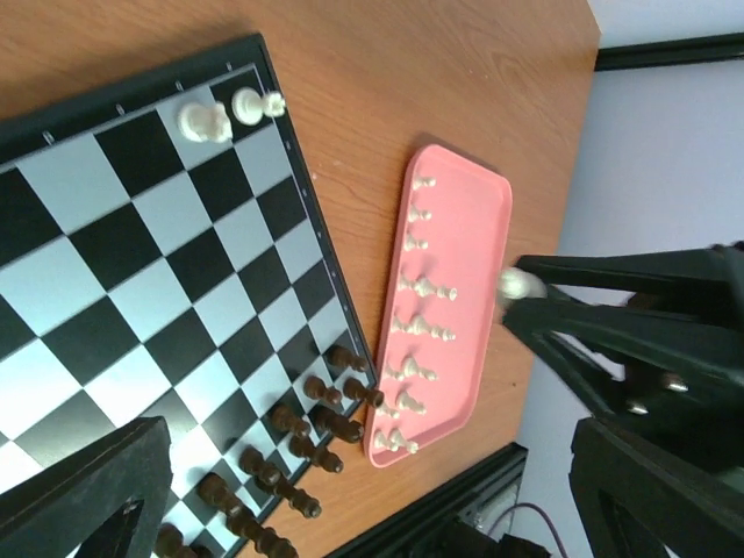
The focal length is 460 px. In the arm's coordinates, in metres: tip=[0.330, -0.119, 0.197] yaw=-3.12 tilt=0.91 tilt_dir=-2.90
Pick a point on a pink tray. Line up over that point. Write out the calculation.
Pink tray: at (469, 202)
Spot straight below the gripper: (72, 299)
Gap right in the image ≈ 0.392 m
Gap up in the image ≈ 0.013 m
Image right, in the arm's axes = (cos(yaw), sin(yaw)) = (cos(-3.12), sin(-3.12)) = (-1.000, -0.022)
Image up, in the arm's axes = (-sin(yaw), cos(yaw)) = (0.022, -1.000)
Move = gap right * image right + gap up * image up = 0.392 * (-1.000, -0.022) + 0.013 * (0.022, -1.000) = (-0.392, -0.022) m
Goal = tip + move = (0.330, -0.119) + (-0.392, -0.022) = (-0.062, -0.141) m
Length of the move = sqrt((-0.392)^2 + (-0.022)^2) = 0.393 m
Lined up before moving (within 0.02 m)? 0.393 >= 0.02, so no
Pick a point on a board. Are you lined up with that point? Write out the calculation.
Board: at (174, 290)
Spot straight below the gripper: (72, 299)
Gap right in the image ≈ 0.047 m
Gap up in the image ≈ -0.006 m
Image right, in the arm's axes = (cos(yaw), sin(yaw)) = (cos(-3.12), sin(-3.12)) = (-1.000, -0.022)
Image up, in the arm's axes = (-sin(yaw), cos(yaw)) = (0.022, -1.000)
Move = gap right * image right + gap up * image up = 0.047 * (-1.000, -0.022) + (-0.006) * (0.022, -1.000) = (-0.047, 0.005) m
Goal = tip + move = (0.330, -0.119) + (-0.047, 0.005) = (0.283, -0.114) m
Length of the move = sqrt((-0.047)^2 + 0.005^2) = 0.047 m
Lined up (within 0.02 m)? 0.047 >= 0.02, so no
